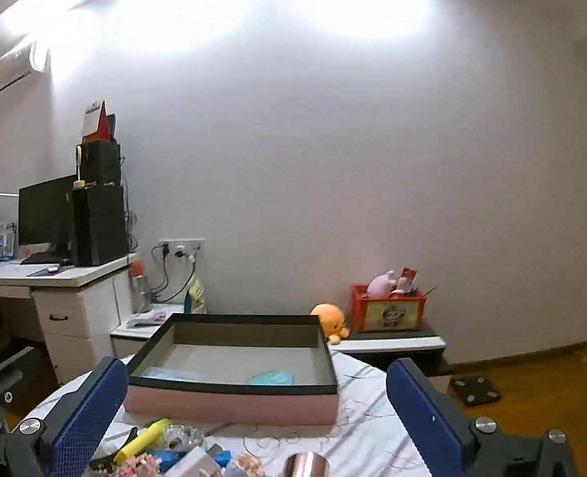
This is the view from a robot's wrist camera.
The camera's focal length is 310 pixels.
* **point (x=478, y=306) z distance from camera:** 1.51 m
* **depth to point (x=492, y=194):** 1.45 m
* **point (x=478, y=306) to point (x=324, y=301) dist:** 0.91 m
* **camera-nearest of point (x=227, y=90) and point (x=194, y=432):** Point (x=194, y=432)
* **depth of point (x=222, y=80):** 1.39 m
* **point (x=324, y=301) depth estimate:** 1.51 m
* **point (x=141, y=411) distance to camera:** 0.32 m
